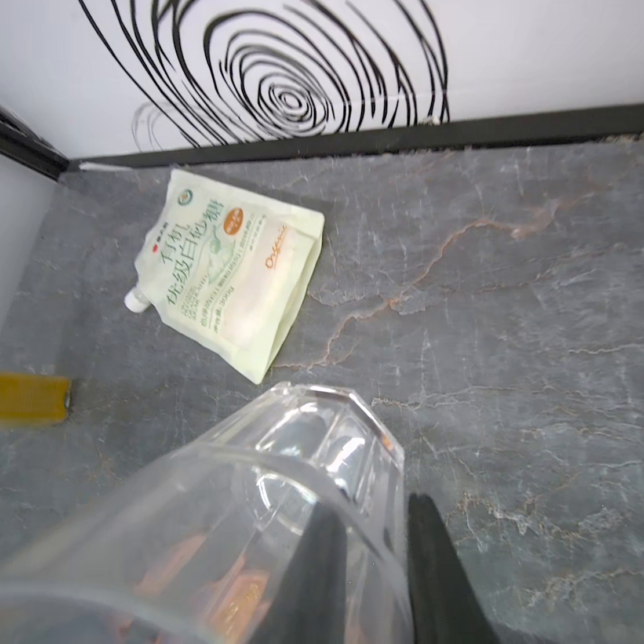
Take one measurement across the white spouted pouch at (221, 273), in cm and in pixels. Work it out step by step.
True span: about 13.5 cm
Endpoints: (194, 340), (255, 193)
Apparent span = sqrt((255 - 194)^2 + (340 - 193)^2) = 159 px
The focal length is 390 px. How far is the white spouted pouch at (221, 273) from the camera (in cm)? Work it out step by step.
Distance = focal length * true span / apparent span = 390 * 13.5 / 159 = 33.1 cm
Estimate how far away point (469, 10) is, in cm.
24.7
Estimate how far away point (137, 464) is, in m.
0.341
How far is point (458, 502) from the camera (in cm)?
23.3
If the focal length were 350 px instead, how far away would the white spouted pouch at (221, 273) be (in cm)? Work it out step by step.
Distance = focal length * true span / apparent span = 350 * 13.5 / 159 = 29.7 cm
